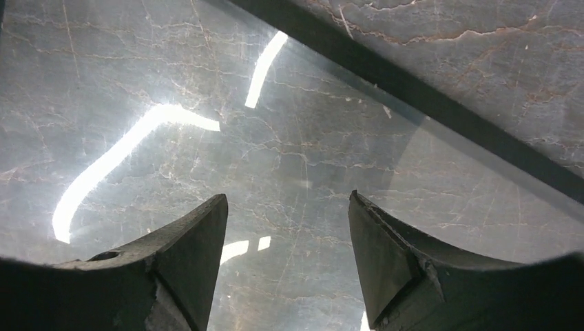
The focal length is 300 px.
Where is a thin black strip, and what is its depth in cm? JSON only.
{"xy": [461, 120], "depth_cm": 17.7}
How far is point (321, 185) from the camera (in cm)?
19.8
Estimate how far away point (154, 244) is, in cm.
8.3
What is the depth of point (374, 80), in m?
0.17
